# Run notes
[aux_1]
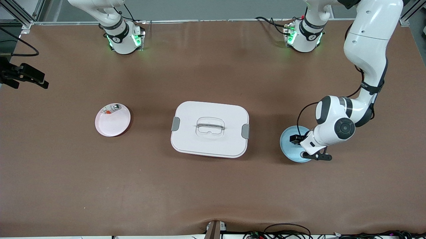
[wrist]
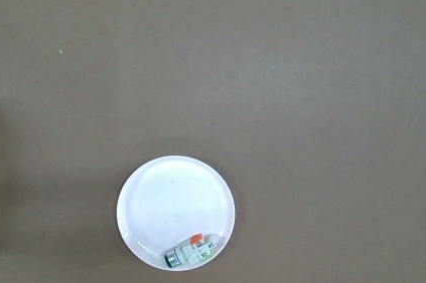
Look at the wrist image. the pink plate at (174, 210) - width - 19 cm
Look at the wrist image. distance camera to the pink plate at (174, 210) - 62 cm
